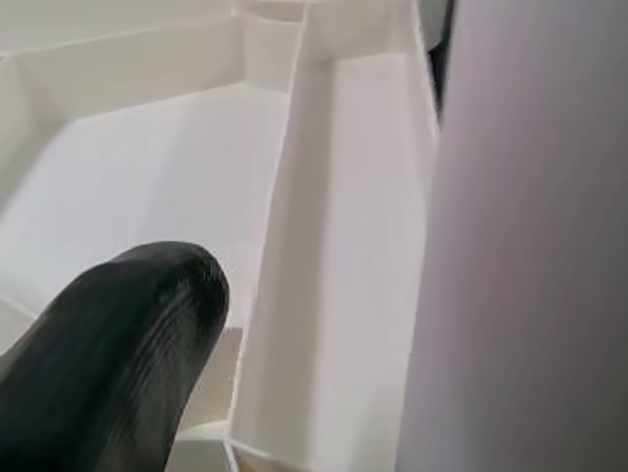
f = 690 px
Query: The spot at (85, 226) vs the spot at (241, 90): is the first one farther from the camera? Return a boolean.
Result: False
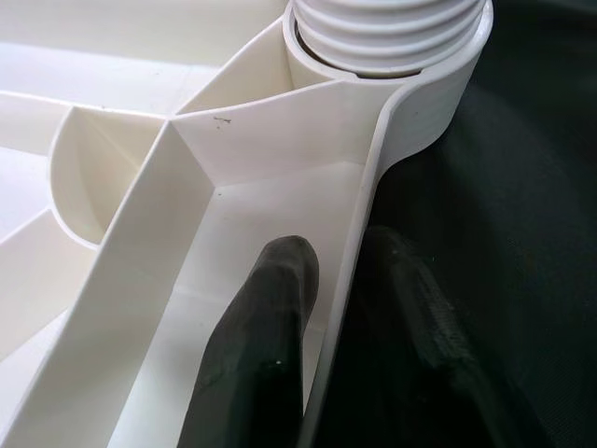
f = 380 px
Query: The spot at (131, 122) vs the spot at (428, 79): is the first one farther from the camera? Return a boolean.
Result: True
